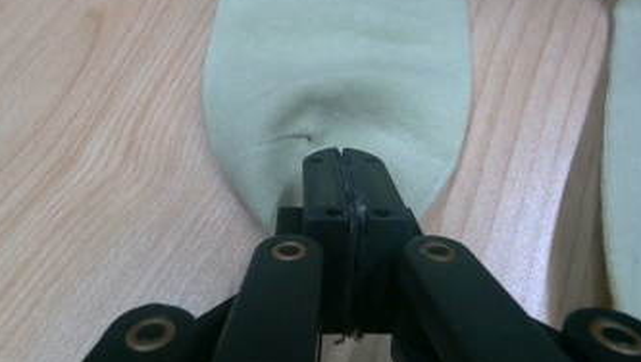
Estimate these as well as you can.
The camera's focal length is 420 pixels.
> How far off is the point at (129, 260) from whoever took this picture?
4.4 in
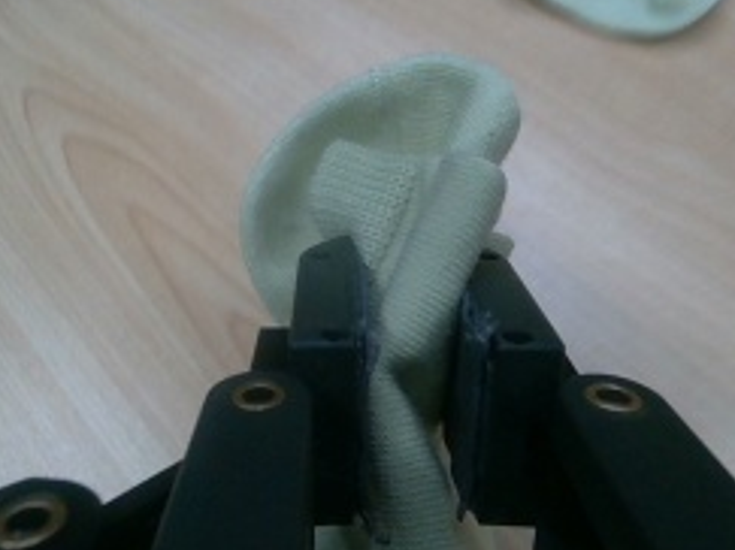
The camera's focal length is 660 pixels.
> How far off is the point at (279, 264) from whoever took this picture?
4.1 in
